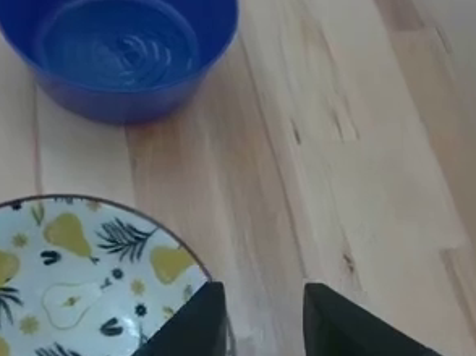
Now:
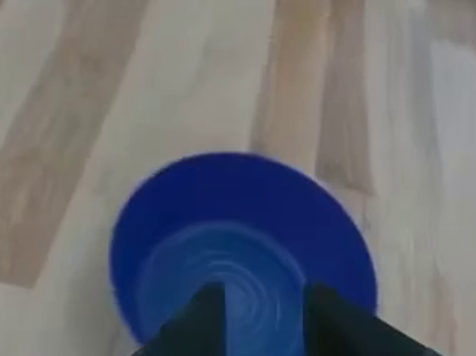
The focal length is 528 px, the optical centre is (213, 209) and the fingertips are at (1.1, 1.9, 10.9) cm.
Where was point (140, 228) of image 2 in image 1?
[19, 5]
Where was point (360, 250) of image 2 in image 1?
out of view
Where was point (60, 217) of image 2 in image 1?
out of view
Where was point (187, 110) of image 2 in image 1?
out of view
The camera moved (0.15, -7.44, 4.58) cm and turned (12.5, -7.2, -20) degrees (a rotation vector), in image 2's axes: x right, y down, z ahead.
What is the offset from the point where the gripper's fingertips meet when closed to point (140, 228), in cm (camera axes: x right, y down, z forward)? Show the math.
In image 1: (19, 5)
Lens distortion: small
Without the rotation = (19, 5) rotated by (-12.5, 7.2, 20) degrees = (154, 94)
Shift in y = 94 - 228 = -134 px
Pixels from centre = 94 - 209 = -115 px
Depth = (focal length · move down - pixels from centre · move ahead) / shift = (528 · (-7.44) - (-115) · 4.58) / (-134) = (-3928.32 - (-526.7)) / (-134) = -3401.62 / (-134) = 25.4 cm
Right of the camera = (x - centre x) · depth / focal length = (140 - 213) · 25.4 / 528 = -3.5 cm
Down from the camera = (y - centre y) · depth / focal length = (228 - 209) · 25.4 / 528 = 0.9 cm
Offset = (right, down, depth) - fingertips = (-3.5, 0.9, 25.4) - (1.1, 1.9, 10.9) = (-4.6, -1.0, 14.5) cm
Between the fingers? no
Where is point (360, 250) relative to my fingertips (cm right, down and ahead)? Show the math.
In image 1: out of view, so can't triangulate
Depth ≈ 24.8 cm
Right of the camera = (x - centre x) · depth / focal length = (360 - 213) · 24.8 / 528 = 6.9 cm
Down from the camera = (y - centre y) · depth / focal length = (250 - 209) · 24.8 / 528 = 1.9 cm
Offset = (right, down, depth) - fingertips = (6.9, 1.9, 24.8) - (1.1, 1.9, 10.9) = (5.8, 0.0, 13.9) cm
Between the fingers? no
